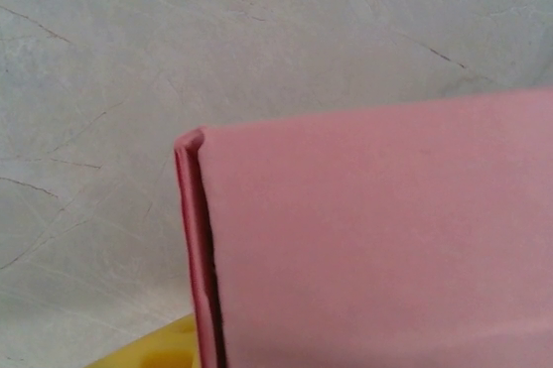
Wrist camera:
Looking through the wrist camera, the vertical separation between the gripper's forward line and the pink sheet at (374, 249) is five centimetres up.
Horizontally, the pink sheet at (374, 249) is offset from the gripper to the right.
